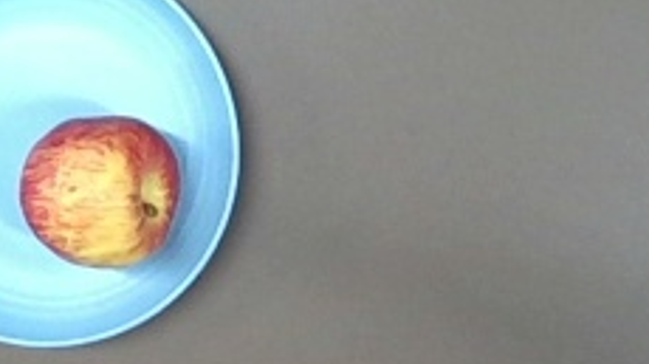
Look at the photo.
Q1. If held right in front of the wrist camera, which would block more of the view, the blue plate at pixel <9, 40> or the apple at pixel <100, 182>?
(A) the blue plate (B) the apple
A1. (A)

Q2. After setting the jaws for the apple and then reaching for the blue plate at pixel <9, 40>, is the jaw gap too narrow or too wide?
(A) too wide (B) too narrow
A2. (B)

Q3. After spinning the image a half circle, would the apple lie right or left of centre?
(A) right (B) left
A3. (A)

